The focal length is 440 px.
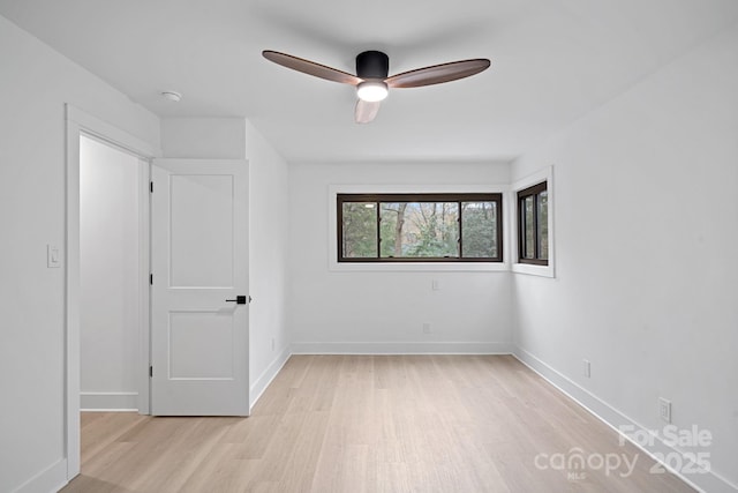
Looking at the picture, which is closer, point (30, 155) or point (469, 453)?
point (30, 155)

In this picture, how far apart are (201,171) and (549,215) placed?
10.4 feet

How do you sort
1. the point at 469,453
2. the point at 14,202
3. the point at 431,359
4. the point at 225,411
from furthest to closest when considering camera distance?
the point at 431,359 → the point at 225,411 → the point at 469,453 → the point at 14,202

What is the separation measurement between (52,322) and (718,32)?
378 cm

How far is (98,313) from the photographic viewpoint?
365 centimetres

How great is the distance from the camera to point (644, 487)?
2396mm

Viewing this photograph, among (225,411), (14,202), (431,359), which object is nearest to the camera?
(14,202)

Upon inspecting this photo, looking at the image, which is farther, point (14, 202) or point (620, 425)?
point (620, 425)

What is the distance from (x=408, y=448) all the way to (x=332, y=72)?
2.33m

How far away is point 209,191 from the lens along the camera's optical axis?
3539 millimetres

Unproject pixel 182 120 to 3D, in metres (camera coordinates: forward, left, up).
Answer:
(3.61, 1.52, 1.02)

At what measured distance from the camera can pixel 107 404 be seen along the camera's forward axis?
3650 millimetres

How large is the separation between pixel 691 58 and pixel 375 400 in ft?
10.6

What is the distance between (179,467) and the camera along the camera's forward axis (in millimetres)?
2693

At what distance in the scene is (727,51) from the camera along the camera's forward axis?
2195mm

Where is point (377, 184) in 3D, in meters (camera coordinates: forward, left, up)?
(5.53, -0.11, 0.78)

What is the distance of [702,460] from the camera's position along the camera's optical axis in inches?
93.6

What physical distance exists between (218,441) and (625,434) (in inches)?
109

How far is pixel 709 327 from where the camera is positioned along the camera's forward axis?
2.33 meters

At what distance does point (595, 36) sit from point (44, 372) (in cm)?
334

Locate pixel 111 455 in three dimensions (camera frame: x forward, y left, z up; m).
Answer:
(2.86, 1.66, -1.35)

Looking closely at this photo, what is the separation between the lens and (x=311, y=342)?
5480 millimetres

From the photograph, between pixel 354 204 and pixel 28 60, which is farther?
pixel 354 204
